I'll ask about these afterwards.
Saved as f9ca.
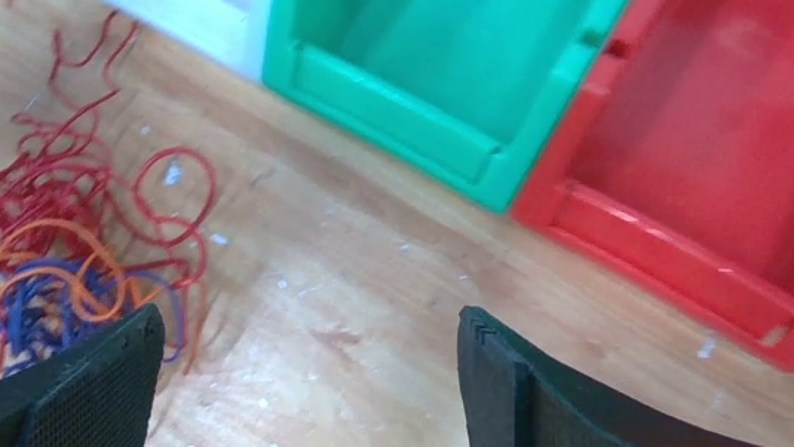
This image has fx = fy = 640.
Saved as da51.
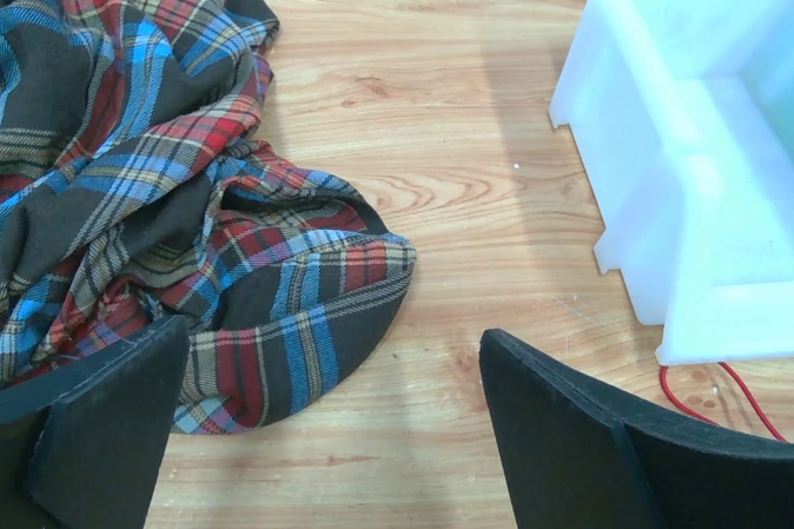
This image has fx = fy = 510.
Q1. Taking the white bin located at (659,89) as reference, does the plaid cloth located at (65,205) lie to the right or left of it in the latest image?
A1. left

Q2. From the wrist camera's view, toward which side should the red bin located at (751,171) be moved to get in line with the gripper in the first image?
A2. left

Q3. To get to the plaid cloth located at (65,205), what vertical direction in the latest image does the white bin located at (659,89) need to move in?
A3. down

